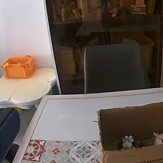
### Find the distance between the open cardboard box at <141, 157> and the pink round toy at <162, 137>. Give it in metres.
0.155 metres

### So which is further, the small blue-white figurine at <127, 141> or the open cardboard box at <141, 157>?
the small blue-white figurine

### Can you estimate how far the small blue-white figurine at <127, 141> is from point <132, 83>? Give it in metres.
0.661 metres

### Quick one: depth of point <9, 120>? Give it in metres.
0.103 metres

